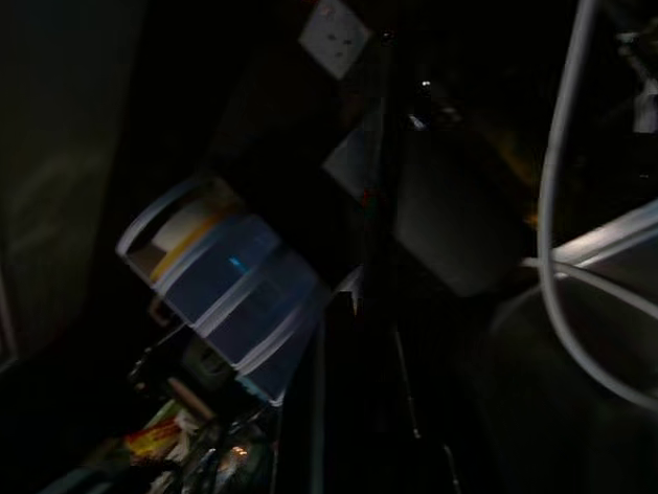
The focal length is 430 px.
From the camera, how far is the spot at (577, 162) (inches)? around 19.8 in
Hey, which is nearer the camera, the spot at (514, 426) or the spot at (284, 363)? the spot at (514, 426)
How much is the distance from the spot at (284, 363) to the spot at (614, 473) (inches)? around 18.4 in
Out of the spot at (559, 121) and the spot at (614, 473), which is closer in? the spot at (559, 121)
